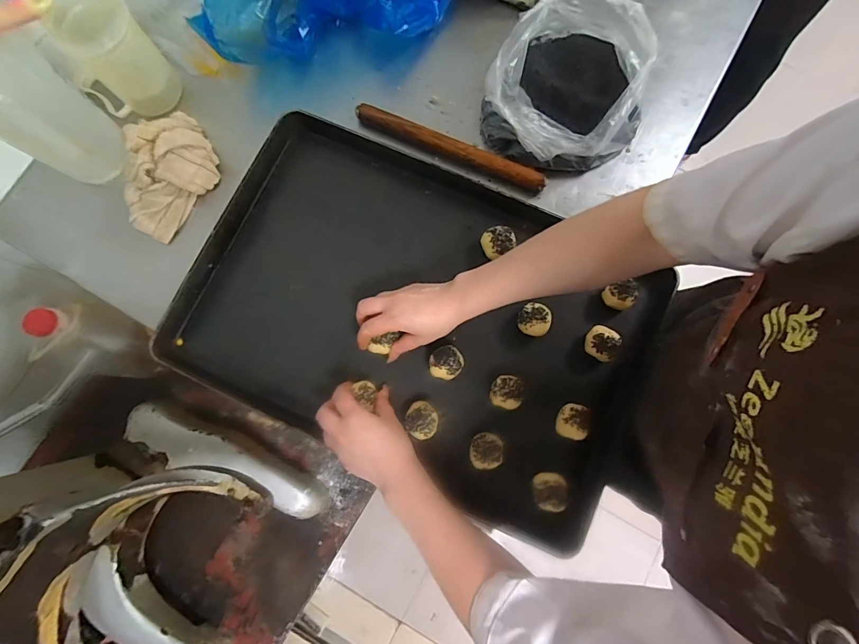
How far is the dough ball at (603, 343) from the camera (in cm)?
52.7
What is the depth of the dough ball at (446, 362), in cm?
52.6
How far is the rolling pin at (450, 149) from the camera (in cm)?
58.6
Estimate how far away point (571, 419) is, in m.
0.498
